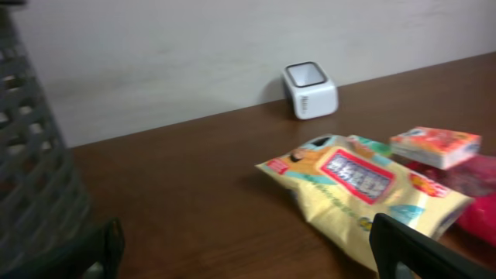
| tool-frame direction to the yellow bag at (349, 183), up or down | down |
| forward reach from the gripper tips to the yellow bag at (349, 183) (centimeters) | 17.7 |
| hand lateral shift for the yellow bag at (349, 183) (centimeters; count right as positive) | 12.1 |
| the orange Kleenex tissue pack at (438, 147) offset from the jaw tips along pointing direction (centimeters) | 18.0 |
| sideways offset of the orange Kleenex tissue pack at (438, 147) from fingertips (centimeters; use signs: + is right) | 21.6 |
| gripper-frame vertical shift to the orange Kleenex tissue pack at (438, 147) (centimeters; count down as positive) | 6.0 |
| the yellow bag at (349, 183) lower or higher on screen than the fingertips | higher |
